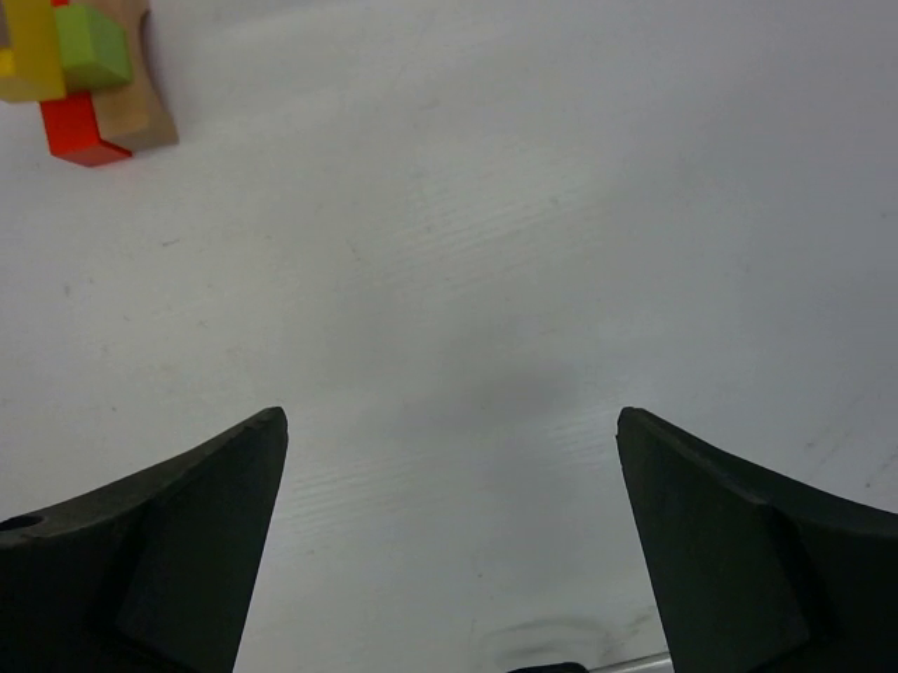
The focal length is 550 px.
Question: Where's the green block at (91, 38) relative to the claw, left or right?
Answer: left

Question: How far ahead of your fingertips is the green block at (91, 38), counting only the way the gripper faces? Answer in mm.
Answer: 159

